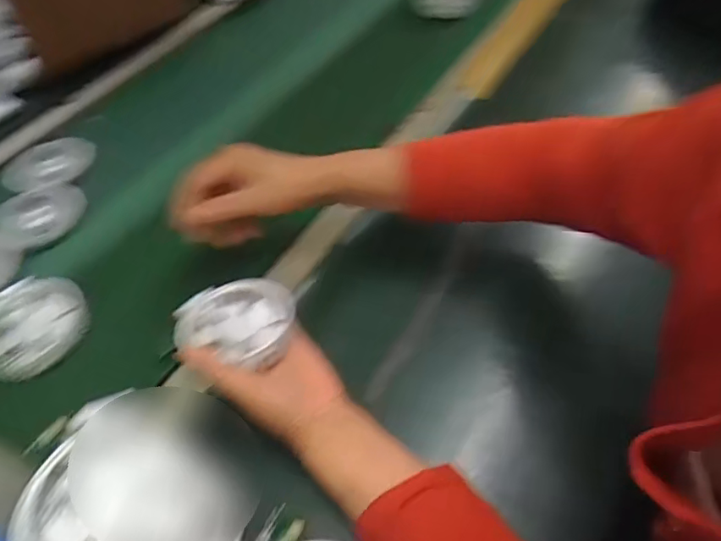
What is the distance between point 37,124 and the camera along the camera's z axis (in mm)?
685

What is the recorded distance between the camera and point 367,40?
0.90 meters

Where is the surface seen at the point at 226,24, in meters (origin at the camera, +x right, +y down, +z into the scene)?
(-0.230, -0.420, 0.889)

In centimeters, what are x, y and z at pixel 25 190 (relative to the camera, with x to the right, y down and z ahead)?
(-40.0, -9.6, 61.0)

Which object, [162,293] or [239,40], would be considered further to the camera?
[239,40]

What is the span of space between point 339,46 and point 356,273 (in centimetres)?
47.8

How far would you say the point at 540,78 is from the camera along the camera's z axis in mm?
770

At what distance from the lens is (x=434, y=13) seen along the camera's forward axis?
813 mm

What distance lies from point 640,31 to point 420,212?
49.3 cm

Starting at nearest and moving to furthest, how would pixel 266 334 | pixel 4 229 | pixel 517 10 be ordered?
pixel 266 334 → pixel 4 229 → pixel 517 10

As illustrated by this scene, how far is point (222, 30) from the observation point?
0.89m

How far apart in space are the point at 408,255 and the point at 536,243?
143 millimetres

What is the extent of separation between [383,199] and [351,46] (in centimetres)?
56.0

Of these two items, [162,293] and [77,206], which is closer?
[77,206]

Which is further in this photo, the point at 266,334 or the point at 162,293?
the point at 162,293

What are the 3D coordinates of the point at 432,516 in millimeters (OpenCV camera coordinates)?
(48, 167, 366)

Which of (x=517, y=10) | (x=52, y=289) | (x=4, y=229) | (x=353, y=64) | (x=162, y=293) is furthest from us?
(x=353, y=64)

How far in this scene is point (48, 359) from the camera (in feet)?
1.57

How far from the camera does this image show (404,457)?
1.320 feet

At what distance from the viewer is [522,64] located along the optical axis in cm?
76.5

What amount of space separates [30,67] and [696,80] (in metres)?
0.94

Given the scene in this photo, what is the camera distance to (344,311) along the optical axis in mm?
693

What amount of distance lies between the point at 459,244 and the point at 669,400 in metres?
0.27
